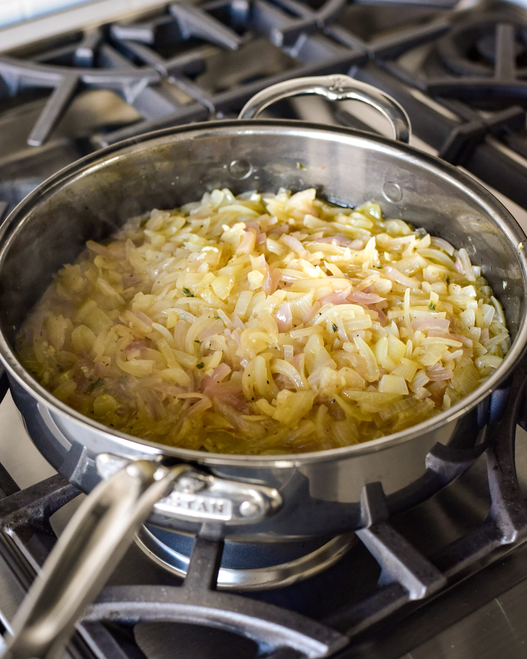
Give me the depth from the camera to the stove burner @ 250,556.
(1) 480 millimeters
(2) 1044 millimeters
(1) 480 millimeters
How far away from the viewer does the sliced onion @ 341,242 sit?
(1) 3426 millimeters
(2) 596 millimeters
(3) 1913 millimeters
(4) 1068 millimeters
(2) 596 millimeters
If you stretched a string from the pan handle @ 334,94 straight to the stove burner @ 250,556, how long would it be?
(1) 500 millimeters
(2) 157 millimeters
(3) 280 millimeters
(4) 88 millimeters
(3) 280 millimeters
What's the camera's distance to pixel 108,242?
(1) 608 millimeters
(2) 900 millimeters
(1) 608 millimeters
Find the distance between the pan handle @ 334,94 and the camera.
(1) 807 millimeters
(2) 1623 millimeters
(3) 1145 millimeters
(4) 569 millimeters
(4) 569 millimeters
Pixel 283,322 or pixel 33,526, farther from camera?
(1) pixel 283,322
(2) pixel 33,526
(1) pixel 283,322
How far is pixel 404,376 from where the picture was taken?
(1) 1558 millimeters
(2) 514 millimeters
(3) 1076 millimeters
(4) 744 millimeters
(2) 514 millimeters
